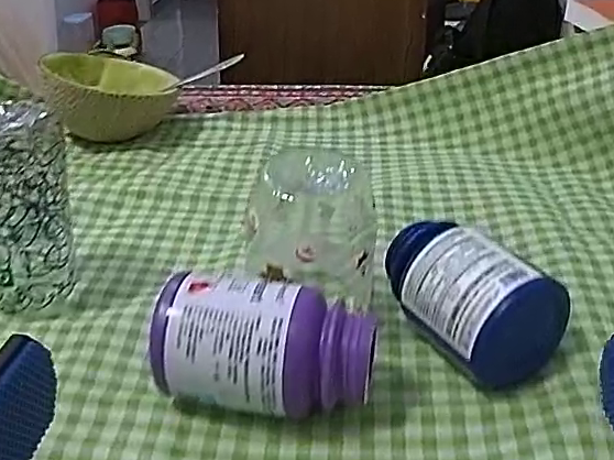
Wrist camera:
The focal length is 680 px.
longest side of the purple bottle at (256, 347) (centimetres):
10
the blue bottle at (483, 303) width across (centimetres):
6
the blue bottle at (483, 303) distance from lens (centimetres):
30
